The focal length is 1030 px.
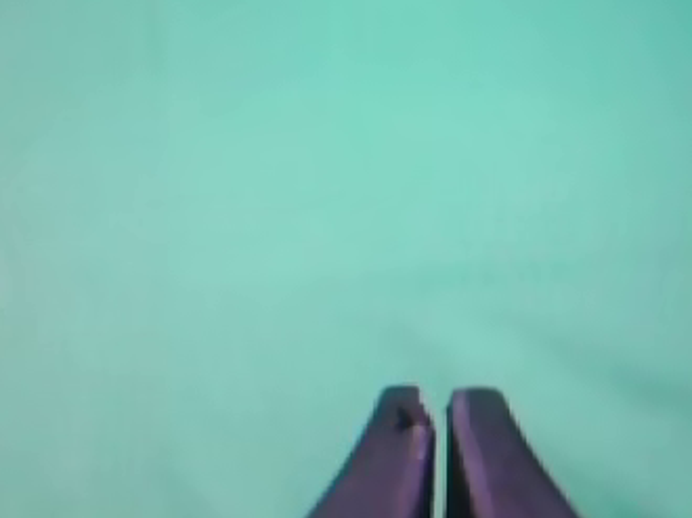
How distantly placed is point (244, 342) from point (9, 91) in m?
0.197

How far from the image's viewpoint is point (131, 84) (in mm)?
492

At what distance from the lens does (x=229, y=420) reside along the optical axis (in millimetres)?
381

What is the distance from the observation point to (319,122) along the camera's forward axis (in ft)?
1.494

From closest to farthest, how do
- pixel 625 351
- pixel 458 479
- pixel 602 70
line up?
pixel 458 479
pixel 625 351
pixel 602 70

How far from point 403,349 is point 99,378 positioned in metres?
0.114

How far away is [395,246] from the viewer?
410 millimetres

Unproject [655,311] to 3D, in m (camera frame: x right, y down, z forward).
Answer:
(0.113, 0.019, 0.372)

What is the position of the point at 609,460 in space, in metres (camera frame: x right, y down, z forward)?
(0.088, 0.067, 0.346)

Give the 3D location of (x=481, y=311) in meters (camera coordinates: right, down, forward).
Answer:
(0.051, 0.020, 0.386)

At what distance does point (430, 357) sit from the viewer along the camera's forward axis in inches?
14.93

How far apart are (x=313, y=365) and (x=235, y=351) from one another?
0.031 m

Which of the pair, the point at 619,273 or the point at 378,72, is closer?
the point at 619,273

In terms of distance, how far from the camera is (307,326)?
0.397 metres

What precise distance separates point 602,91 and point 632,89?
0.013 metres

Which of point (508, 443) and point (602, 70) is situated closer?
point (508, 443)

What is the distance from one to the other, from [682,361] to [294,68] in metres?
0.224

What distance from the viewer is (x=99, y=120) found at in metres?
0.482

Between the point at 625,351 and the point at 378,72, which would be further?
the point at 378,72

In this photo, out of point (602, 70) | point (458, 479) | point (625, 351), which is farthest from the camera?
point (602, 70)

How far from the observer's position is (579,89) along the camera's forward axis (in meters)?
0.438

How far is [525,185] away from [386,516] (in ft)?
1.110

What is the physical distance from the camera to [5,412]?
1.313ft
